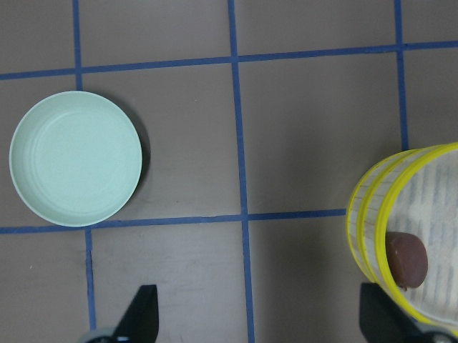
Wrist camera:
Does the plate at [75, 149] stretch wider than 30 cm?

nope

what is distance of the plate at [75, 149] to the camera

About 50.7 cm from the camera.

